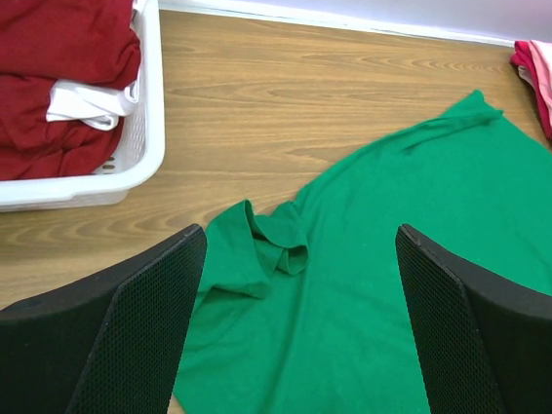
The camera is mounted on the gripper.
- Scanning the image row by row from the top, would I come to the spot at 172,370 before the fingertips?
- Nope
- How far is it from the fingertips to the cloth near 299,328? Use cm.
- 24.2 centimeters
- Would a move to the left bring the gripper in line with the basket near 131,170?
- Yep
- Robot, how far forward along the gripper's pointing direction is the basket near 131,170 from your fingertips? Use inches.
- 4.2 inches
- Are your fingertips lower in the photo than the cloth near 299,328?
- Nope
